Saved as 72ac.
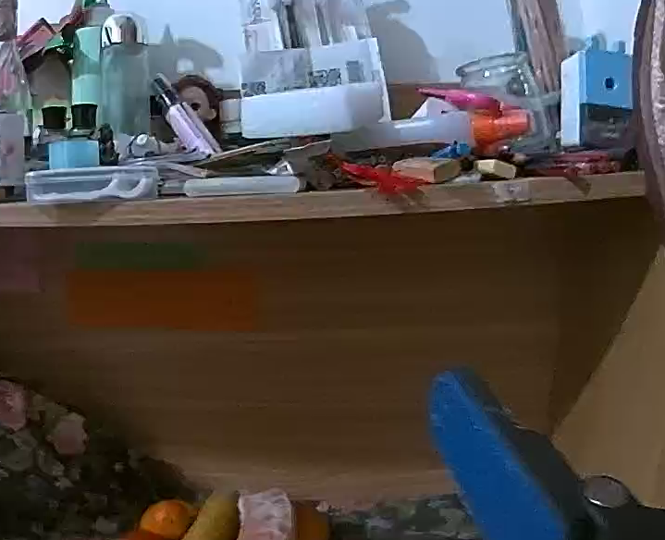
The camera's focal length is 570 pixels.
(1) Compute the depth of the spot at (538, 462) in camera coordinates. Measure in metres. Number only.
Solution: 0.087
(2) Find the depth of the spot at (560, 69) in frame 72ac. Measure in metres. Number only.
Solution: 0.454
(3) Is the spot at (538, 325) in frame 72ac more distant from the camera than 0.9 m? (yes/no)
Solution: no
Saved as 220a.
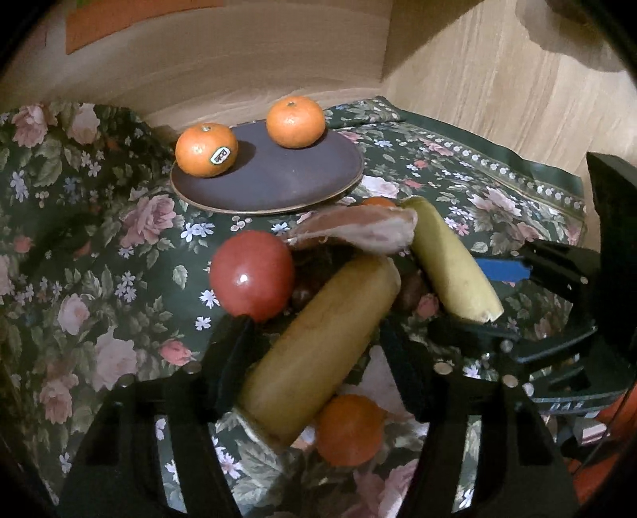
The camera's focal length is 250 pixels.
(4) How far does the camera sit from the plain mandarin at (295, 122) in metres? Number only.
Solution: 0.228
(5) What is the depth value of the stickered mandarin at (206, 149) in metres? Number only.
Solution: 0.184
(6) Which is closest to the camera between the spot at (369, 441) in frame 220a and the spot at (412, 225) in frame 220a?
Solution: spot at (369, 441) in frame 220a
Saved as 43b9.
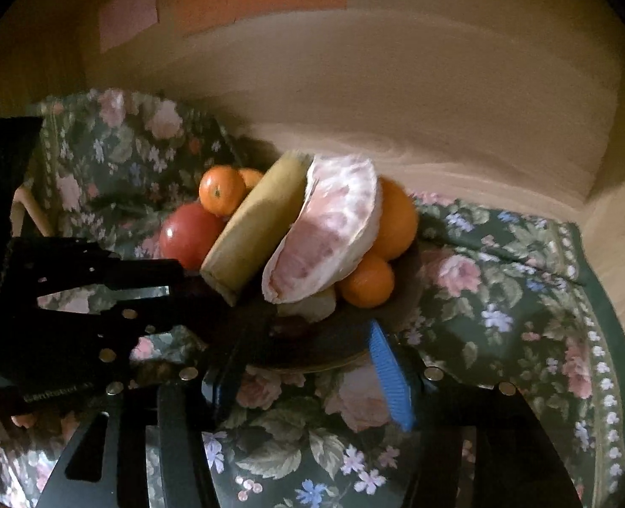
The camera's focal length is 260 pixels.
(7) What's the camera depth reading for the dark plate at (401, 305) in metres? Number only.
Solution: 0.156
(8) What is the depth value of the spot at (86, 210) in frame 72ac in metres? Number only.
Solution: 0.330
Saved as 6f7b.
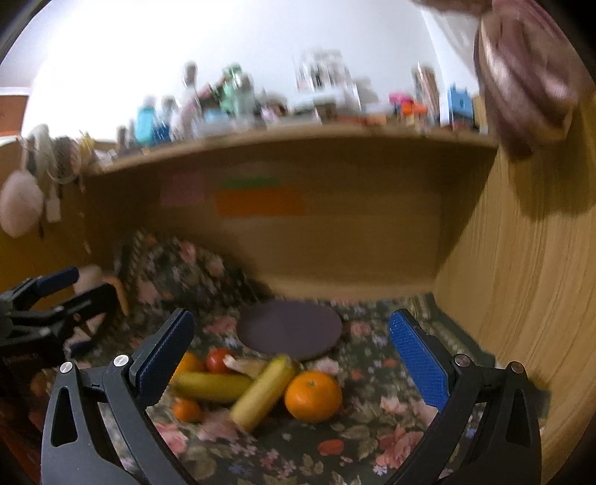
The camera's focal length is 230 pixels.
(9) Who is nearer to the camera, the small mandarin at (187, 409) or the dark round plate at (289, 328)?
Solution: small mandarin
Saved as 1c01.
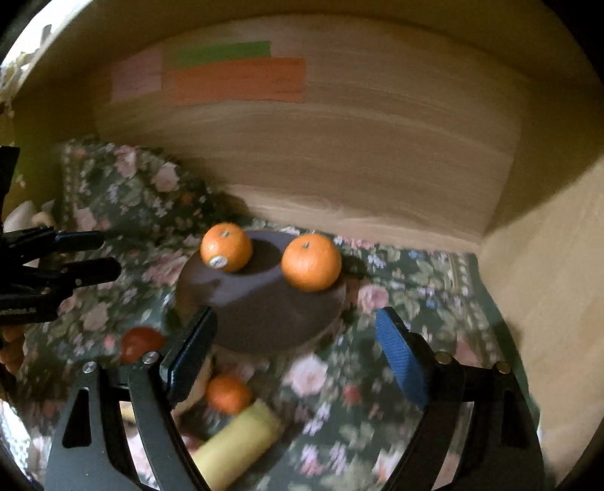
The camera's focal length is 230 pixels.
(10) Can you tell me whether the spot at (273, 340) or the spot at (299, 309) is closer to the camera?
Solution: spot at (273, 340)
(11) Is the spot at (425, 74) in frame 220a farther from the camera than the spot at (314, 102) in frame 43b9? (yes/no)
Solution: yes
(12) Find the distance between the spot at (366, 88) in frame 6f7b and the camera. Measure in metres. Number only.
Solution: 0.410
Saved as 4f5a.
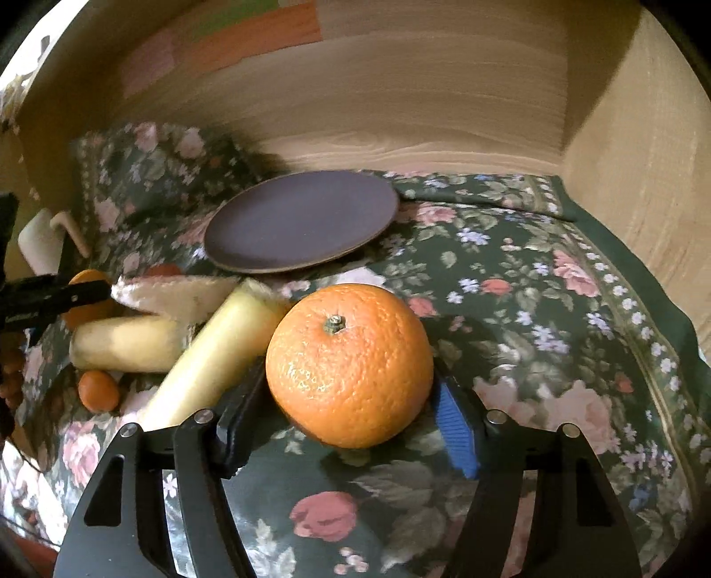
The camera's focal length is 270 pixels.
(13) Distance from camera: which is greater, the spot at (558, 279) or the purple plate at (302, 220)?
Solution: purple plate at (302, 220)
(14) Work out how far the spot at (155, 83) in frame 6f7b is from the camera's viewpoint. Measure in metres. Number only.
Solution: 0.467
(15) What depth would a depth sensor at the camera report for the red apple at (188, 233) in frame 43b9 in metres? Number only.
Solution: 0.161
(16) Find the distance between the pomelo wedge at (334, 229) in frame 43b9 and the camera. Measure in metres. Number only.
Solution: 0.135
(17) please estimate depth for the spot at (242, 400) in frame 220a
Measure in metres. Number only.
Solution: 0.077
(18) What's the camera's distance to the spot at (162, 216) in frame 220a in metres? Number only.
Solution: 0.182
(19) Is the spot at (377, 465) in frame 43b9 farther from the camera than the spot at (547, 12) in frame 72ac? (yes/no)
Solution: no
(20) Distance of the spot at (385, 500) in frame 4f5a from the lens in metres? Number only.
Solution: 0.089
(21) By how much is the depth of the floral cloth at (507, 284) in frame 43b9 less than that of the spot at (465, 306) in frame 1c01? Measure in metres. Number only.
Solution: 0.079
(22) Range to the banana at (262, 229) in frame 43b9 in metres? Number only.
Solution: 0.159
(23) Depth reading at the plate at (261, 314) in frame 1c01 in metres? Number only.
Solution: 0.241
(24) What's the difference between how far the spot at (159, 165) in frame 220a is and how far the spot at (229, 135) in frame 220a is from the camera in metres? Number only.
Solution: 0.043
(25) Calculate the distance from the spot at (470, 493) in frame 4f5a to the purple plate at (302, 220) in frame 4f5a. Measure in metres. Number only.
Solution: 0.261
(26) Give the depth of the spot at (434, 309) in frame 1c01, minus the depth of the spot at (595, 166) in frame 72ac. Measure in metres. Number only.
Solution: -0.078
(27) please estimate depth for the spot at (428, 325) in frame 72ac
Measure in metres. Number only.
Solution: 0.568
